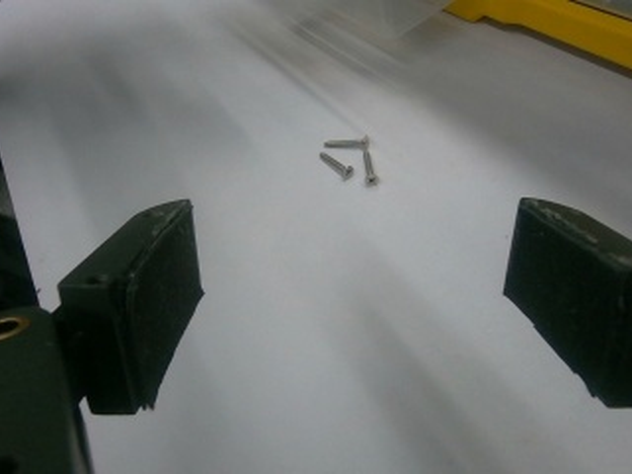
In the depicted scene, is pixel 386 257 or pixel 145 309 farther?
pixel 386 257

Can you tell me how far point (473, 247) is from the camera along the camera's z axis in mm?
181

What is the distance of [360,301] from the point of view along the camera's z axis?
17.8cm

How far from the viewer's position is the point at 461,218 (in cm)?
19.1

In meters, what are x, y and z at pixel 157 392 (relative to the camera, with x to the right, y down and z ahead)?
(-0.030, 0.029, 0.081)

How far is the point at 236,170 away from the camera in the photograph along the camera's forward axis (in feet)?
0.782

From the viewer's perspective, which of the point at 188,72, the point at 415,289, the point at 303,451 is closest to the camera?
the point at 303,451

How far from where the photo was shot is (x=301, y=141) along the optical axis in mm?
242

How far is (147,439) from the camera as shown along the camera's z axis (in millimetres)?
163

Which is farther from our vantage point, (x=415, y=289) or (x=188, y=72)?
(x=188, y=72)

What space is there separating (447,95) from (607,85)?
0.081 metres

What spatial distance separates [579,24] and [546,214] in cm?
19.0

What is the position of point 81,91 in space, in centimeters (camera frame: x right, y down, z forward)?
(-17.5, -10.9, 32.3)

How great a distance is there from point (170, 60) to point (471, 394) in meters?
0.305

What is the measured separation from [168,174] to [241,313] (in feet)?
0.350

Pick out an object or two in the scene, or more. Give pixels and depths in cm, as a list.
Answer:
- white table [348, 326]: 17.3 cm

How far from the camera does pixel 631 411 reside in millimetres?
135

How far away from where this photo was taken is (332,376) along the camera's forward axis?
163 mm
